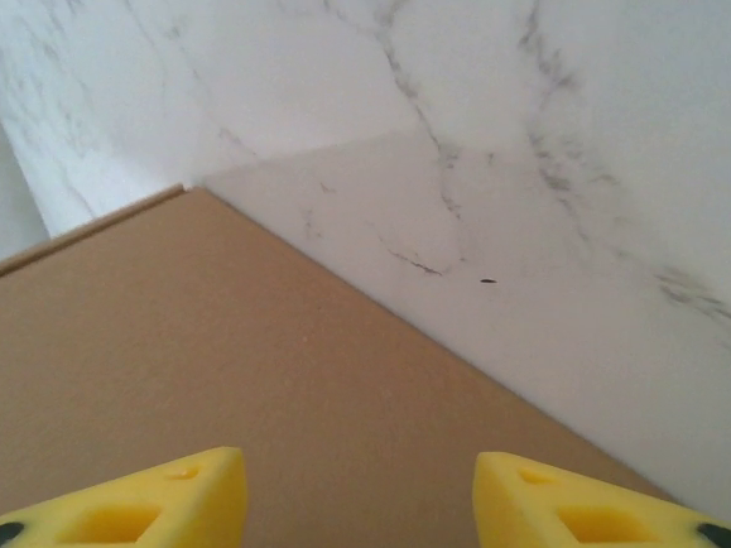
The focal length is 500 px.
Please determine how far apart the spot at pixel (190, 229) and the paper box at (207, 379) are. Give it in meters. 0.077 meters or so.
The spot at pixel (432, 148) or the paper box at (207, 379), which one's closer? It's the spot at pixel (432, 148).
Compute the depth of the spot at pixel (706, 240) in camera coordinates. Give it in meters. About 0.084 meters from the camera.
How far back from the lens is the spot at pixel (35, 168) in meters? It's roughly 0.480 meters from the lens.
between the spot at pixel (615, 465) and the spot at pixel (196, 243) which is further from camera I'd go with the spot at pixel (196, 243).
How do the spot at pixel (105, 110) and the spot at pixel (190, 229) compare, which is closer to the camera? The spot at pixel (190, 229) is closer to the camera.
